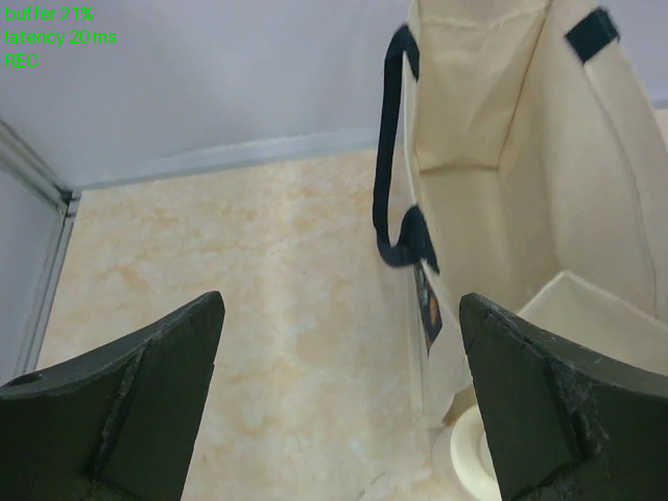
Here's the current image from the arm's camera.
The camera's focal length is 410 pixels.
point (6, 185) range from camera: 56.0 cm.
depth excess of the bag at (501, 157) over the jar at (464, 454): 25.6 cm.
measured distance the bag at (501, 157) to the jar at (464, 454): 38.9 cm.
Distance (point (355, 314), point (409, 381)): 9.6 cm.
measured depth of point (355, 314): 47.6 cm.
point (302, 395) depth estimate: 43.6 cm.
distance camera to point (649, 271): 24.4 cm.
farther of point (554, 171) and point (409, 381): Point (409, 381).
